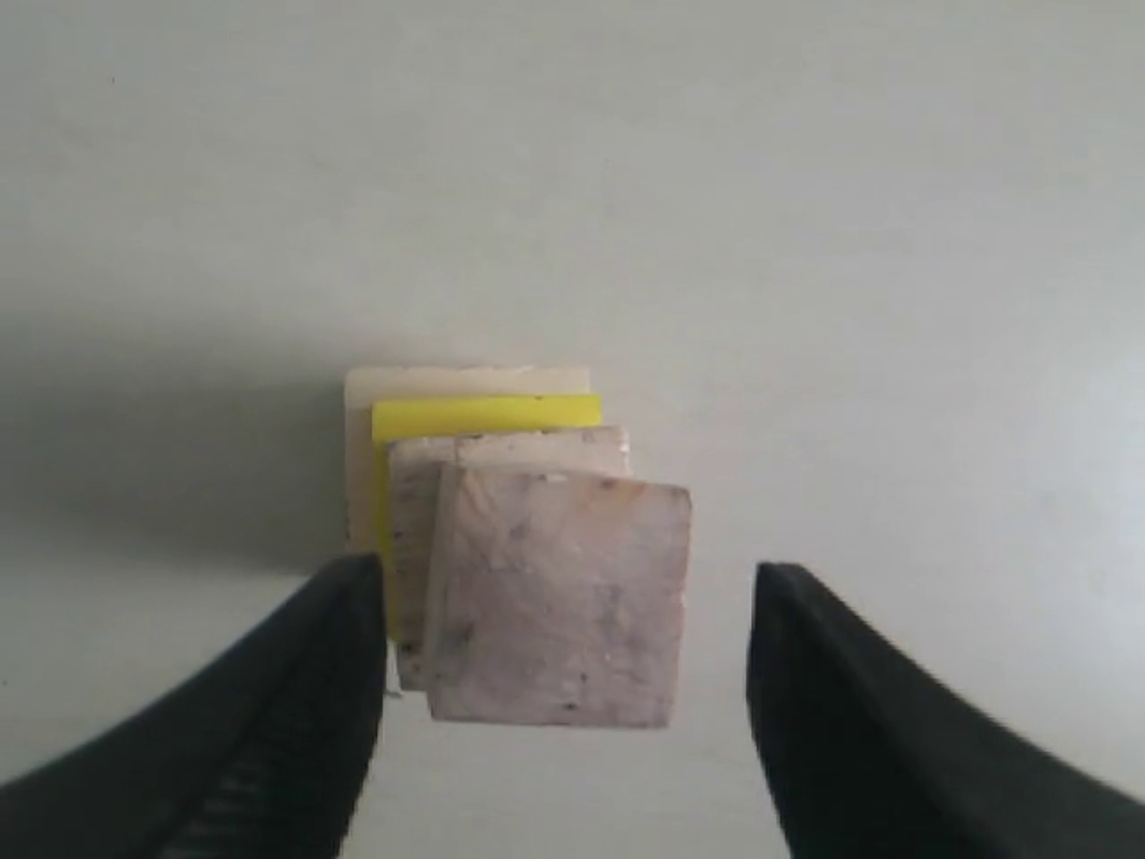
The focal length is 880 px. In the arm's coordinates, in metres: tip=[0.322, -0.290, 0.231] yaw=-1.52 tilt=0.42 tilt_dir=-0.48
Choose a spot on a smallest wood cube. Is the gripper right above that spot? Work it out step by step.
Smallest wood cube: pixel (555, 607)
Where the gripper would land: (553, 593)
Error right in the picture: about 0.000 m
Error up in the picture: about -0.002 m
Picture right, in the arm's axes = (cos(yaw), sin(yaw)) = (cos(-1.52), sin(-1.52)) = (0.051, -0.999)
Picture up, in the arm's axes = (-sin(yaw), cos(yaw)) = (0.999, 0.051)
Move = error right * picture right + error up * picture up = 0.000 * (0.051, -0.999) + (-0.002) * (0.999, 0.051) = (-0.002, 0.000) m
New position = tip + move = (0.322, -0.290) + (-0.002, 0.000) = (0.320, -0.290) m
Distance to move = sqrt((-0.002)^2 + 0.000^2) = 0.002 m
Lined up (within 0.02 m)? 0.002 < 0.02, so yes
